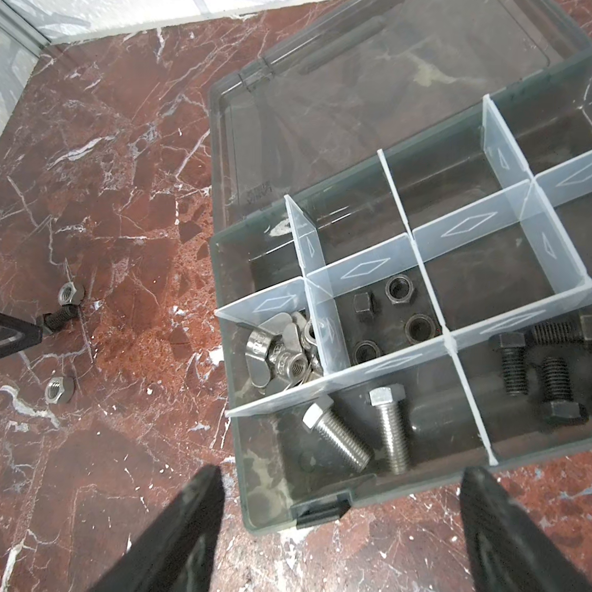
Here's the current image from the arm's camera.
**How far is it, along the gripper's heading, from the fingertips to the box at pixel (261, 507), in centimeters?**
Something like 7.9 centimeters.

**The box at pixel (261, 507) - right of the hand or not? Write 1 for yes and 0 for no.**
0

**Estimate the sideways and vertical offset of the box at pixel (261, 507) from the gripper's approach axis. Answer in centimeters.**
Shift 4.6 centimeters to the left and 13.5 centimeters down.

